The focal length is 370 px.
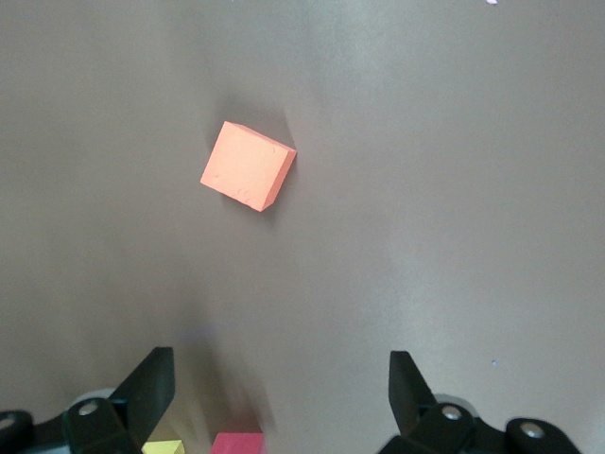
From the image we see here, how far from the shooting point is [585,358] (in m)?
0.39

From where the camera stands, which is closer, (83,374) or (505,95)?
(505,95)

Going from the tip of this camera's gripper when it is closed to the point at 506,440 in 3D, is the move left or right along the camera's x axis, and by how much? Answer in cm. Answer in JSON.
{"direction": "right", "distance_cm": 6.5}

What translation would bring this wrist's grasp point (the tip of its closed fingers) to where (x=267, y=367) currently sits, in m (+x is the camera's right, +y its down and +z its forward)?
(-0.036, 0.101, 0.273)

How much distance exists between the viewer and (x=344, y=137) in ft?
1.19

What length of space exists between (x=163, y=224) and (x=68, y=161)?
0.412 feet

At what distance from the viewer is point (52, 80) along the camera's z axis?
1.259 feet

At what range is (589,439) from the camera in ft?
1.35

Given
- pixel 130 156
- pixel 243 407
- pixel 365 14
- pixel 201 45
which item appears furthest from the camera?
pixel 243 407

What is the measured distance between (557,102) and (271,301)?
0.34 meters

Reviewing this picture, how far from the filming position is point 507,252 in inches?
14.67

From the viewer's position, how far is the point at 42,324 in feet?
1.51

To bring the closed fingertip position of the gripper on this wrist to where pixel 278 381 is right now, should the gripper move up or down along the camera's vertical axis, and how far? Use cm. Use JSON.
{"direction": "down", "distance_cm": 11.9}

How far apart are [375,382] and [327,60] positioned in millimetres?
354

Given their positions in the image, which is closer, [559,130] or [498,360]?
[559,130]

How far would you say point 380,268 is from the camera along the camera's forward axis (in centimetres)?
39.2

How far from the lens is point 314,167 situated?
0.38m

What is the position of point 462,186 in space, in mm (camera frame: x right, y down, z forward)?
(156, -44, 362)

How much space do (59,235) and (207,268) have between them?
0.18 meters

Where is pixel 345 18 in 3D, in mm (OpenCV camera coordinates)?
(37, -198, 339)

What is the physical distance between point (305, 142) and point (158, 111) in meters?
0.16

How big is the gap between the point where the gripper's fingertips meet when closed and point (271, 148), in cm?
20.3

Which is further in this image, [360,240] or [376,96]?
[360,240]

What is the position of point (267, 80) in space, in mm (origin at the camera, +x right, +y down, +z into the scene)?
(-37, -148, 359)

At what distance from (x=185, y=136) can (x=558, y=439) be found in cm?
37.7

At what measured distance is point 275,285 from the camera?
410 mm

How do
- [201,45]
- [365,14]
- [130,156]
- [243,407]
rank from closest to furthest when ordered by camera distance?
[365,14] < [201,45] < [130,156] < [243,407]
